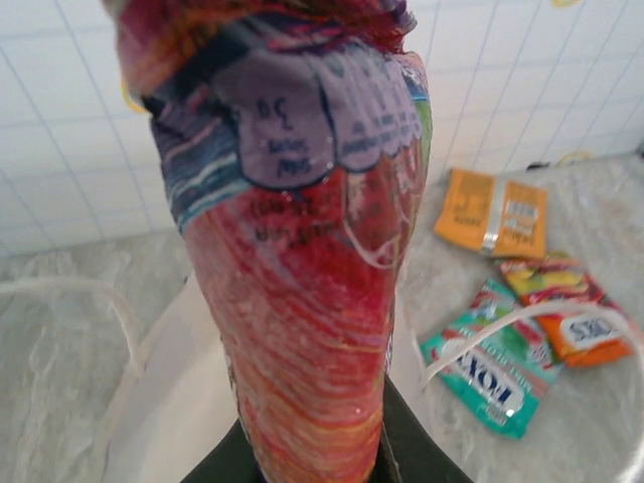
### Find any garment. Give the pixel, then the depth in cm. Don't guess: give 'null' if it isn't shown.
null

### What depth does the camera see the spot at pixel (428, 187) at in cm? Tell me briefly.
Looks like 67.6 centimetres.

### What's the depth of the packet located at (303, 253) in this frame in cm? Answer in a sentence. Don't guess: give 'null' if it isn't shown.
Its depth is about 5.4 centimetres.

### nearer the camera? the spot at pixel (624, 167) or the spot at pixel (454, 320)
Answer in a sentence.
I'd say the spot at pixel (454, 320).

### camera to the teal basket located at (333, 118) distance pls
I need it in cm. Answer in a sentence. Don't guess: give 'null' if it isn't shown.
null

